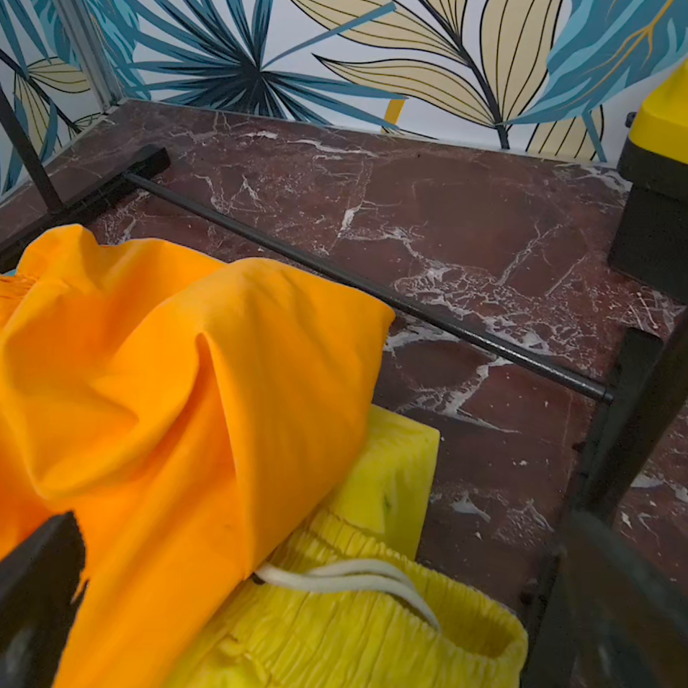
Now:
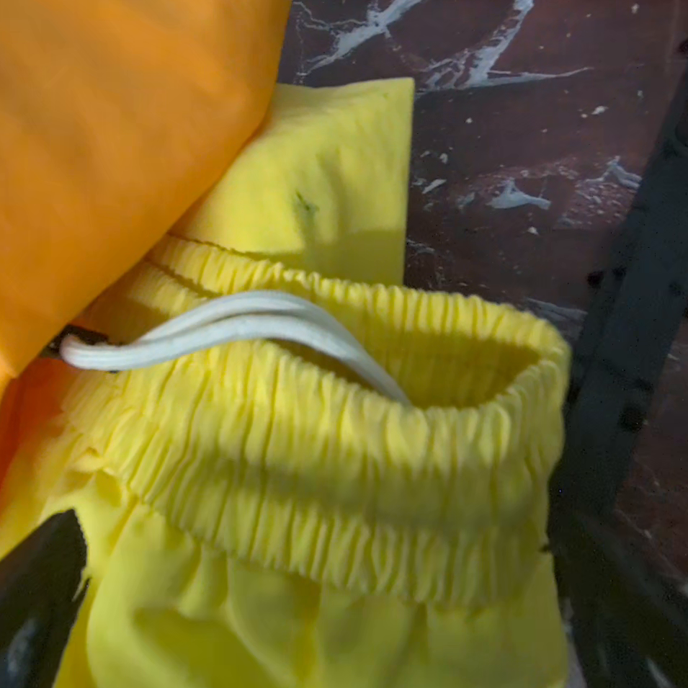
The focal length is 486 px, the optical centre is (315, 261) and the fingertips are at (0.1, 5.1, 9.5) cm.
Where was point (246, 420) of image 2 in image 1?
[363, 640]
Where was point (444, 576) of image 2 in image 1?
out of view
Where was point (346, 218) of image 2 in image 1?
[401, 514]
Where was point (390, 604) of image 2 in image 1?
out of view
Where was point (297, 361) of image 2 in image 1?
[407, 610]
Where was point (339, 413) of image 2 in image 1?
[428, 647]
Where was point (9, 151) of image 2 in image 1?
[283, 451]
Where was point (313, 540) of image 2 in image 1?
out of view
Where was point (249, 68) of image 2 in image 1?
[366, 409]
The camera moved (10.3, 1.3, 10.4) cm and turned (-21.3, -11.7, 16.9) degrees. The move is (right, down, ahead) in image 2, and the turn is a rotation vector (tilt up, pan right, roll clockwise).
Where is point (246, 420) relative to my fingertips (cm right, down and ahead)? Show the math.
In image 1: (363, 640)
Lens distortion: small
Corrected for the turn = (363, 640) rotated by (21.3, 11.7, -16.9) degrees = (521, 382)
Parallax in x = 521 - 246 = 275 px
Pixels from centre = 521 - 315 = 206 px
Depth = (focal length · move right - pixels from centre · move ahead) / parallax = (486 · 10.3 - 206 · 10.4) / 275 = (5005.8 - 2142.4) / 275 = 2863.4 / 275 = 10.4 cm
Right of the camera ≈ -1.5 cm
Down from the camera ≈ 3.2 cm
From the fingertips = (right, down, depth) - fingertips = (-1.5, 3.2, 10.4) - (0.1, 5.1, 9.5) = (-1.6, -1.9, 0.9) cm
If I closed now, would that point be between the fingertips? no
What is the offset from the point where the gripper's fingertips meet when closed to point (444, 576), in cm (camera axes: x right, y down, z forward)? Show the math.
In image 1: out of view, so can't triangulate
Depth ≈ 9.0 cm
Right of the camera ≈ 2.4 cm
Down from the camera ≈ 5.5 cm
From the fingertips = (right, down, depth) - fingertips = (2.4, 5.5, 9.0) - (0.1, 5.1, 9.5) = (2.3, 0.4, -0.5) cm
If I closed now, would that point be between the fingertips? maybe
